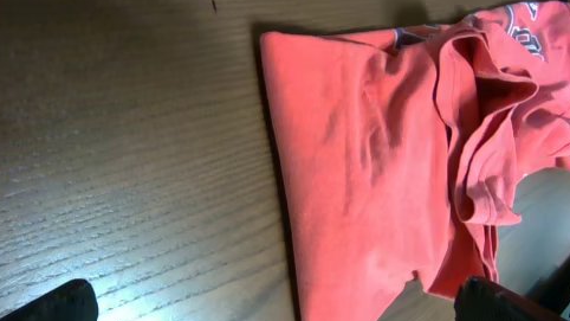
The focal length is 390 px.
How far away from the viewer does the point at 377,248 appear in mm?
226

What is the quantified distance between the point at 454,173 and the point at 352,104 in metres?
0.093

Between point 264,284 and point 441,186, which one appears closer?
point 264,284

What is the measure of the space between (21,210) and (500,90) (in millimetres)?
271

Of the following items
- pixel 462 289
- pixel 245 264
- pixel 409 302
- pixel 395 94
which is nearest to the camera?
pixel 462 289

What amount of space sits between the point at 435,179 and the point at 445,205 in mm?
22

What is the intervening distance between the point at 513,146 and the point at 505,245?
169 millimetres

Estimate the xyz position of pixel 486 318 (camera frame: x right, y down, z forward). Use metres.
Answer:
(0.044, 0.034, 0.083)

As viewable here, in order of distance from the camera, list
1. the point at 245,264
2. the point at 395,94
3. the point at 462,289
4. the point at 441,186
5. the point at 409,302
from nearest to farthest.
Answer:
1. the point at 462,289
2. the point at 245,264
3. the point at 395,94
4. the point at 441,186
5. the point at 409,302

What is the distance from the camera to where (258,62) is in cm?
20.5

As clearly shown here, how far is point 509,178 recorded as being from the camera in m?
0.268

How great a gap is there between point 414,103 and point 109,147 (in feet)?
0.561

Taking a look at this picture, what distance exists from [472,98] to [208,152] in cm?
17.9

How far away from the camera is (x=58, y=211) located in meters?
0.152

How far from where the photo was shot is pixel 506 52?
0.985ft

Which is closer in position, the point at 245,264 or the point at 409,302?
the point at 245,264

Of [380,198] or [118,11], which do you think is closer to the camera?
[118,11]

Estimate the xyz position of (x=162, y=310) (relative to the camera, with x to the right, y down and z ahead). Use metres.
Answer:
(-0.058, 0.071, 0.181)

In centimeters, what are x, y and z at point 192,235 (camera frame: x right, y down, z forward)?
(-4.6, 3.7, 18.8)

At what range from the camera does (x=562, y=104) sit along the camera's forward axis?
0.349 metres

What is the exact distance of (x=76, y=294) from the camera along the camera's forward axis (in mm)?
85

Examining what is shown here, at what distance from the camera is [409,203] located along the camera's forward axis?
237 mm

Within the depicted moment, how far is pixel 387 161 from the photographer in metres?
0.223
